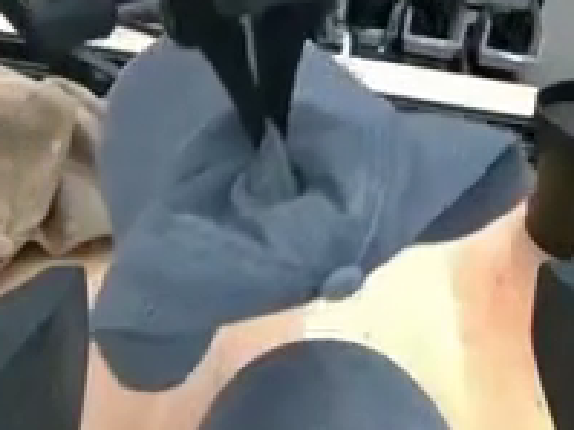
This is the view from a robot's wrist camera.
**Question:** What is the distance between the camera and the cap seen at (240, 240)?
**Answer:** 37.9 centimetres

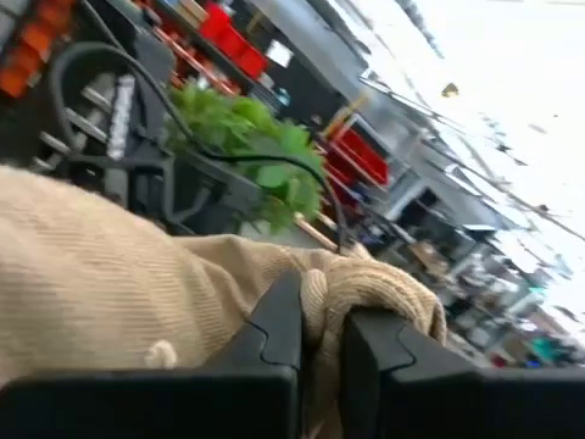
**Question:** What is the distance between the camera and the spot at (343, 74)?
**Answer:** 497.8 centimetres

